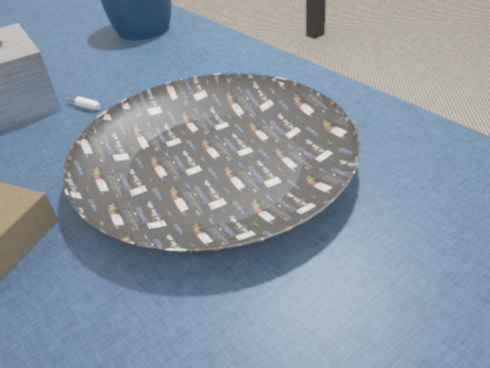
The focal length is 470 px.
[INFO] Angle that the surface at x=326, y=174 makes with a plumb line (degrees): 68
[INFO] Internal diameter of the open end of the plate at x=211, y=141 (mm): 254
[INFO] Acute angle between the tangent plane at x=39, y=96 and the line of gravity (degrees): 0
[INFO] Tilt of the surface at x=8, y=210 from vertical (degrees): 90
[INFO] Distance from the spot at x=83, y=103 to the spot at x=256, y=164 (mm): 226
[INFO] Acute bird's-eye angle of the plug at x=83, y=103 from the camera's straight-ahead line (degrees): 57
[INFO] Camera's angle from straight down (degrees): 50
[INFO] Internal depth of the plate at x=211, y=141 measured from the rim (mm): 24
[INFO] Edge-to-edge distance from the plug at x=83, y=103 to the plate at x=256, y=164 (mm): 49
